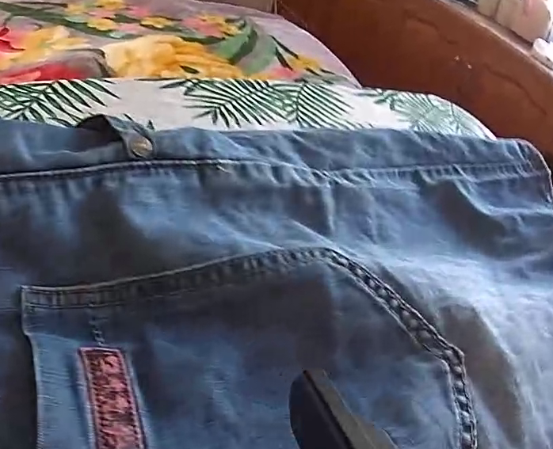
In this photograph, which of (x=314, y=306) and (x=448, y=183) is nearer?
(x=314, y=306)

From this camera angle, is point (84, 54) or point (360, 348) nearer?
point (360, 348)

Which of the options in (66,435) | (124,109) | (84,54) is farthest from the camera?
(84,54)

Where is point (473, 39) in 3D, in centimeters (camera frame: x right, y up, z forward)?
(68.2, 59.5, 145.3)

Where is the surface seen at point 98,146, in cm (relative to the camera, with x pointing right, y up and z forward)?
(-7.8, 3.6, 20.6)

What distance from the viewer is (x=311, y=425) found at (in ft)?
0.321

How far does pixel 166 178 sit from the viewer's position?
21.6 cm

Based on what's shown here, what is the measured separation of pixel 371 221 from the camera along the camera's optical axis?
27.4 centimetres

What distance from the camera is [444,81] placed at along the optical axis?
159.1cm

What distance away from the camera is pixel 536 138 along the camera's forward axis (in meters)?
1.328

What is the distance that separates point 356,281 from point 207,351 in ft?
0.232

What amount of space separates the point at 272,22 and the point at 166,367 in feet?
4.851

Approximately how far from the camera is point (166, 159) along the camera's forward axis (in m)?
0.220

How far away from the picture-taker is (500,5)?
1.637 meters

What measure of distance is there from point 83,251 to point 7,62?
2.790 feet

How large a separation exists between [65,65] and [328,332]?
891 millimetres

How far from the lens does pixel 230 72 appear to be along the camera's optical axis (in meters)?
1.055

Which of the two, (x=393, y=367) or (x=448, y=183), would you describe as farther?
(x=448, y=183)

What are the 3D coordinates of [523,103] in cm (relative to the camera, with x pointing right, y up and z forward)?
(77.9, 36.7, 134.2)

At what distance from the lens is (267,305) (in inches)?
7.47

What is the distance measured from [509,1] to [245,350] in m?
1.908

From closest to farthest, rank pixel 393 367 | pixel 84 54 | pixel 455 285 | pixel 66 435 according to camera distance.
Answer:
pixel 66 435 < pixel 393 367 < pixel 455 285 < pixel 84 54

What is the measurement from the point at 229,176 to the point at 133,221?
5.8 cm
